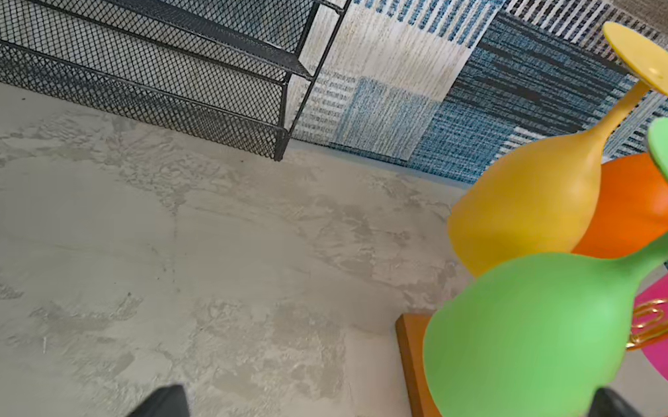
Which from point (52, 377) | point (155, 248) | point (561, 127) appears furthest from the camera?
point (561, 127)

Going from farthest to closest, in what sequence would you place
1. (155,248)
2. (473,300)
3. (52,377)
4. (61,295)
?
(155,248)
(61,295)
(52,377)
(473,300)

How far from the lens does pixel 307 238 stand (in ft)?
1.697

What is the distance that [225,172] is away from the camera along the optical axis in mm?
531

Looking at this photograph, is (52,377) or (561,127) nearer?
(52,377)

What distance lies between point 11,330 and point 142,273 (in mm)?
93

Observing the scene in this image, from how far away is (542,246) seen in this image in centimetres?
27.0

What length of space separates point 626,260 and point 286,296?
1.083 ft

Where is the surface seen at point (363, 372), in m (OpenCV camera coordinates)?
(0.030, 0.145, 0.445)

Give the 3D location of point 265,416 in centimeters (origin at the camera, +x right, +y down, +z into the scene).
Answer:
(-5.3, 15.7, 39.2)

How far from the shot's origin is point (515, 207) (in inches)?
10.82

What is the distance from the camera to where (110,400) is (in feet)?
1.186

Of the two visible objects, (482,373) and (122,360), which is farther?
(122,360)

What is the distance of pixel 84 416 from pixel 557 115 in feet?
2.182

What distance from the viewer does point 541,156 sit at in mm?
269

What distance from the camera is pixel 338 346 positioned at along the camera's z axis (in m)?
0.451

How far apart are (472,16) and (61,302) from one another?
1.663ft

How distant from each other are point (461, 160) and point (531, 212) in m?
0.450

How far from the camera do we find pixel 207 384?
39.0cm

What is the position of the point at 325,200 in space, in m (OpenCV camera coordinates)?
(-0.010, -0.012, 0.564)

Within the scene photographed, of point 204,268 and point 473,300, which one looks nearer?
point 473,300

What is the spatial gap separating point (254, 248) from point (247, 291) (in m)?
0.047

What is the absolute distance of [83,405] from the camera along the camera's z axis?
13.97 inches
